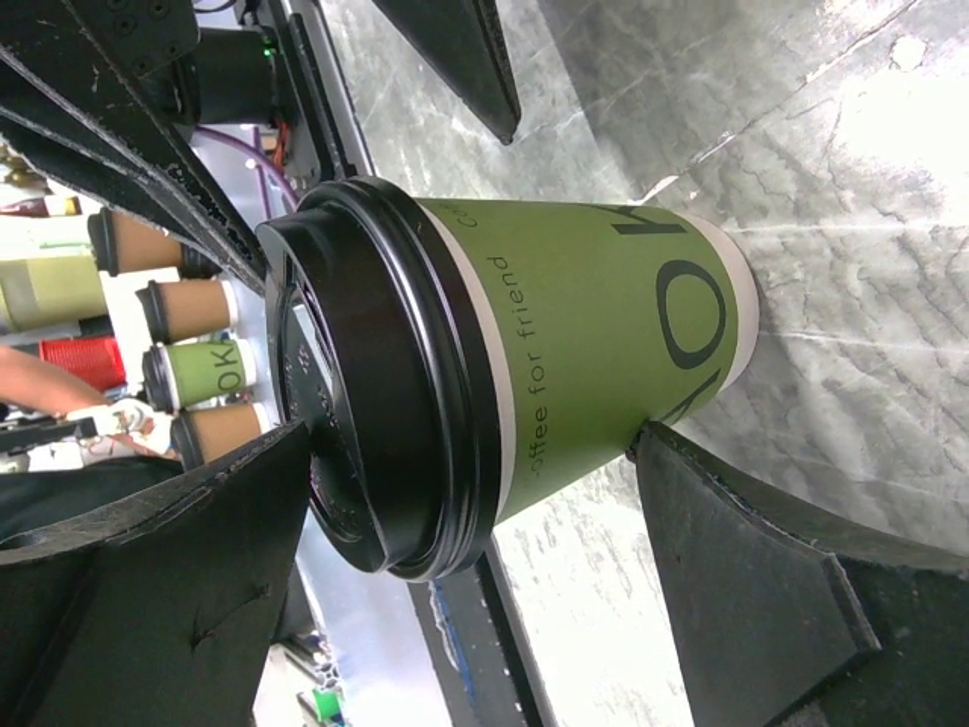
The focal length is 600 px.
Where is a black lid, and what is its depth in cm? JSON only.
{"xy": [379, 356], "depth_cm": 10.3}
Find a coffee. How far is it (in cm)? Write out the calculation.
Location: (186, 309)
Opposite edges: (181, 280), (196, 336)
Size in pixels = √((196 - 181)² + (336 - 280)²) = 58 px
Physical size ≈ 7.2 cm
Distance from the camera = focal length · physical size / size in pixels = 600 · 7.2 / 58 = 74.5 cm
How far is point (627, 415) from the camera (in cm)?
13.5
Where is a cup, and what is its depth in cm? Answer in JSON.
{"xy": [473, 352], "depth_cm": 10.7}
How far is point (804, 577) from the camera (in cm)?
6.9
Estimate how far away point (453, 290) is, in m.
0.109
